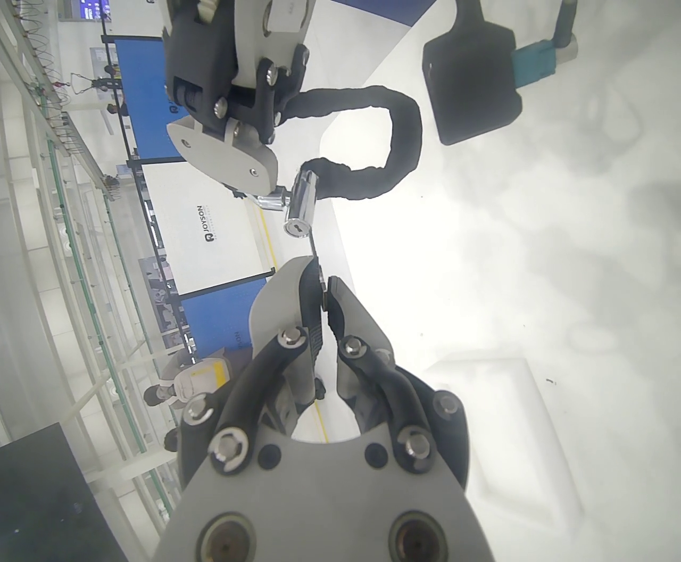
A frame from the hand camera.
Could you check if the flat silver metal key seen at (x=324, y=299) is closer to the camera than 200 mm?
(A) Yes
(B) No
A

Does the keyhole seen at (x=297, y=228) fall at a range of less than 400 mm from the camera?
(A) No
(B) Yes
B

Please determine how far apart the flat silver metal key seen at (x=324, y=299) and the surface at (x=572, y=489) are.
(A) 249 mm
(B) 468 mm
B

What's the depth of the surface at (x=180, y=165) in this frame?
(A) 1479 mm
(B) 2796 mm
B

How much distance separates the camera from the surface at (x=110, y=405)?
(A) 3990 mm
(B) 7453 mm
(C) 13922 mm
A

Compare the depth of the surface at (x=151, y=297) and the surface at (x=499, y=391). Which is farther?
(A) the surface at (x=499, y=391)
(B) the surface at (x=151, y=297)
B

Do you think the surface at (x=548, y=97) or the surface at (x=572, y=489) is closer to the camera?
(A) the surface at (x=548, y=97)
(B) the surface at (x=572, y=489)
A

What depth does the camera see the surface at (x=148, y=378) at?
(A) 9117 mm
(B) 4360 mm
B

